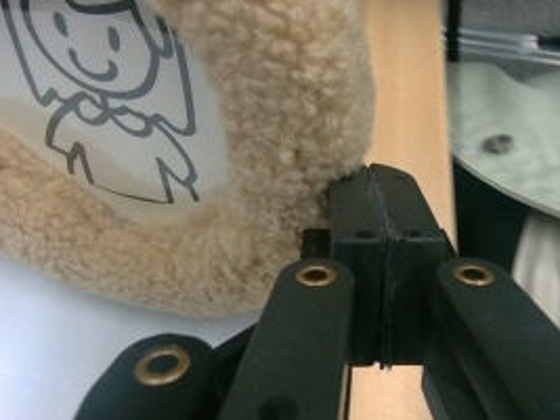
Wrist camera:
Report the depth value at the spot at pixel (351, 242).
0.083 m

Report the depth value at the spot at pixel (152, 148).
0.136 m

Report the depth value at the spot at pixel (42, 362).
0.147 m

Report the depth value at the spot at pixel (309, 339).
0.062 m

Report the depth value at the spot at pixel (313, 276).
0.079 m

Report the depth value at the spot at pixel (420, 206).
0.096 m

